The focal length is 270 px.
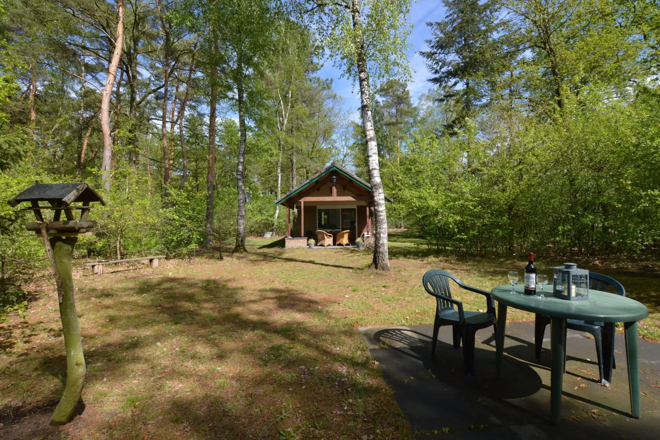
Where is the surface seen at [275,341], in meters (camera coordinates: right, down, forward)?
(-0.72, 1.60, 3.59)

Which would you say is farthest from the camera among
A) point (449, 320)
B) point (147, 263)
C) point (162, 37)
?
point (162, 37)

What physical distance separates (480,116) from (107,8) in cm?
1807

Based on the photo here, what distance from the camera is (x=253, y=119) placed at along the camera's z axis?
39.9 feet

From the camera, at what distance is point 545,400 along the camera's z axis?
227 cm

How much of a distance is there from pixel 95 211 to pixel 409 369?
350 inches

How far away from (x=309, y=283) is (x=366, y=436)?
4855mm

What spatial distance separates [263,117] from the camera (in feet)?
42.4

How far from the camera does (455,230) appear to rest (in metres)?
9.80

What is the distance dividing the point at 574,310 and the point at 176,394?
342cm

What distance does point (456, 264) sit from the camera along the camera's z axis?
355 inches

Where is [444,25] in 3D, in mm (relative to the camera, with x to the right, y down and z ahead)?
(7189, -12266, 17125)

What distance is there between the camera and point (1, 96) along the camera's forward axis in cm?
370

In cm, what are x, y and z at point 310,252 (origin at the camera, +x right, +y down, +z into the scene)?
(-88, 151, 1255)

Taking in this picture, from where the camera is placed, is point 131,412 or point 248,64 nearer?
point 131,412

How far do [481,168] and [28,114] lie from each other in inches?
772

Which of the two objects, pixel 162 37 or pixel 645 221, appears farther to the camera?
pixel 162 37

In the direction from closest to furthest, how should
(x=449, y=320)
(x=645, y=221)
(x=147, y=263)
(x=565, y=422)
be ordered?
(x=565, y=422) → (x=449, y=320) → (x=645, y=221) → (x=147, y=263)

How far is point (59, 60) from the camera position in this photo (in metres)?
12.5

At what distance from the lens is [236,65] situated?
35.7 feet

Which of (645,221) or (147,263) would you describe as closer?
(645,221)

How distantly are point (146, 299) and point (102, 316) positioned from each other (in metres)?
0.95

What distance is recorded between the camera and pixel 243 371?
2.88m
